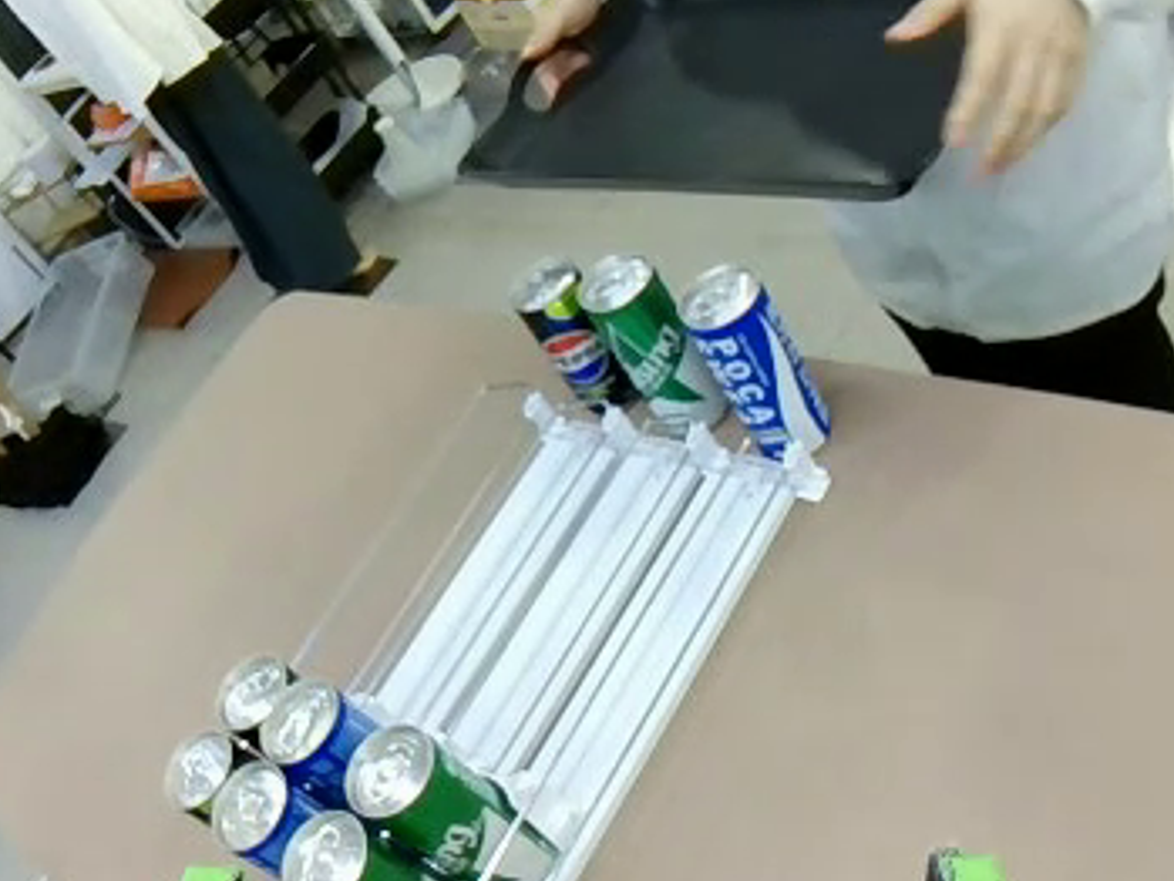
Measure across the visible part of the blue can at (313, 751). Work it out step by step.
True size ≈ 5.1 cm
Opposite edges: (292, 781), (347, 704)
Size in pixels = √((347 - 292)² + (781 - 704)²) = 95 px
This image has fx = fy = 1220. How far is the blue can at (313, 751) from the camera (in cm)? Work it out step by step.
Depth = focal length · true size / size in pixels = 1220 · 5.1 / 95 = 65.5 cm
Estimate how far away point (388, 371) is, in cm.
104.8
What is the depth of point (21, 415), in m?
2.927
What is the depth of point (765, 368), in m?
0.721
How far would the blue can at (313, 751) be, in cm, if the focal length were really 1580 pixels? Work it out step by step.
Depth = focal length · true size / size in pixels = 1580 · 5.1 / 95 = 84.8 cm
